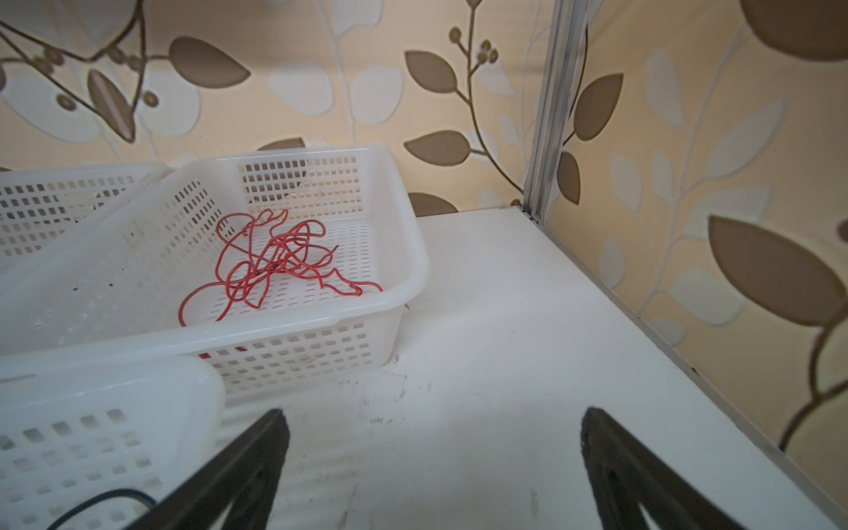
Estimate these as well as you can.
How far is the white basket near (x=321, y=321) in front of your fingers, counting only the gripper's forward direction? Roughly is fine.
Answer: I'd say 7 cm.
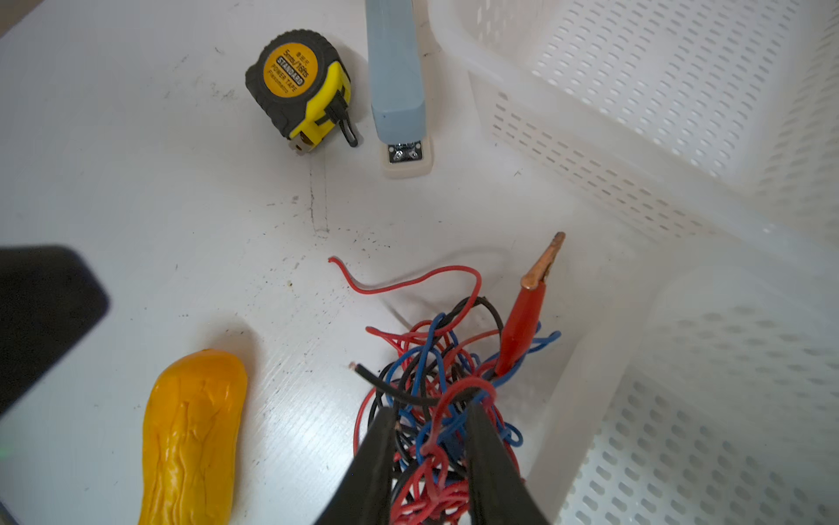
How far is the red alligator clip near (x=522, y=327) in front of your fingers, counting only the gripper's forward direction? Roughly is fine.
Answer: I'd say 4 cm.
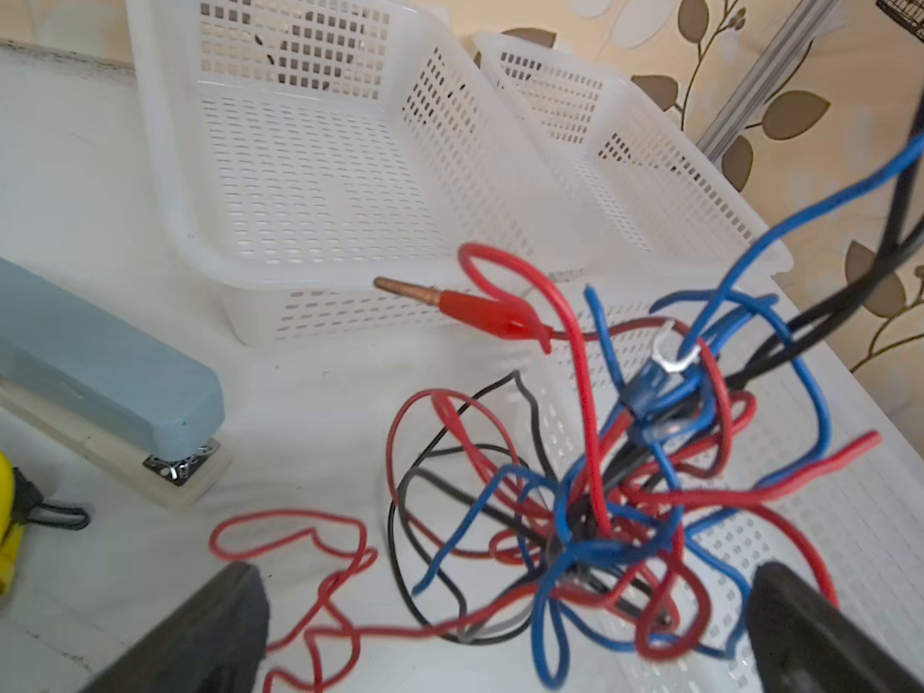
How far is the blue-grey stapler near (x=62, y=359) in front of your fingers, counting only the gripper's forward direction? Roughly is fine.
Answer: I'd say 12 cm.
